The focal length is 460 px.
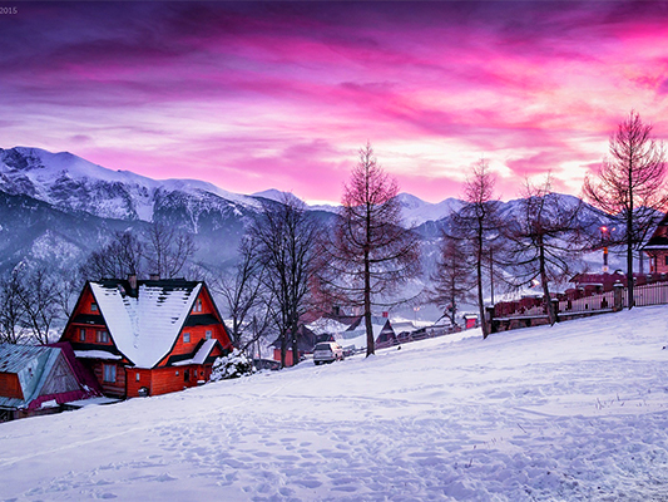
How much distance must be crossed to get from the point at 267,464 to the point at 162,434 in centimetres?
405

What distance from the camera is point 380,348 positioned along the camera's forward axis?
137 feet

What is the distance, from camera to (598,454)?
690cm

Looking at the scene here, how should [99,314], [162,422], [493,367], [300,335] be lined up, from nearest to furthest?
[162,422] → [493,367] → [99,314] → [300,335]

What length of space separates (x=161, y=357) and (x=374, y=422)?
2372cm

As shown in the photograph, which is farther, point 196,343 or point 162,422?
point 196,343

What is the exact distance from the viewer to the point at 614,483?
607 cm

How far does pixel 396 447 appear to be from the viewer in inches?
316

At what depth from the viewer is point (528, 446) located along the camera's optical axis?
7.44 metres

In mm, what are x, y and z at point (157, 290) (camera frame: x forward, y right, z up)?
(33890, -13325, -2980)

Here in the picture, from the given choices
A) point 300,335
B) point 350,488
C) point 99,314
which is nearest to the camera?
point 350,488

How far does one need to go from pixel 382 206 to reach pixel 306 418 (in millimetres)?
16860

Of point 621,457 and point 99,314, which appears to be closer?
point 621,457

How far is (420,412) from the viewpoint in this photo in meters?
10.2

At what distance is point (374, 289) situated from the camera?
26.1 metres

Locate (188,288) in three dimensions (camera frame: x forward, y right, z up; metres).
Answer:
(33.93, -10.95, -2.79)

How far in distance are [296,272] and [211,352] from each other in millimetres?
8388

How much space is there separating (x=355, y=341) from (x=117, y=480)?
63.2m

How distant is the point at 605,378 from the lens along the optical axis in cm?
1122

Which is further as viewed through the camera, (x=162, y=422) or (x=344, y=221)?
(x=344, y=221)

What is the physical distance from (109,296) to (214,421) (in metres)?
24.6

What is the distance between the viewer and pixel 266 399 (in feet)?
47.2

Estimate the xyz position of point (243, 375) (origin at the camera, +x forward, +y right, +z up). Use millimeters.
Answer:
(26714, -5332, -7345)
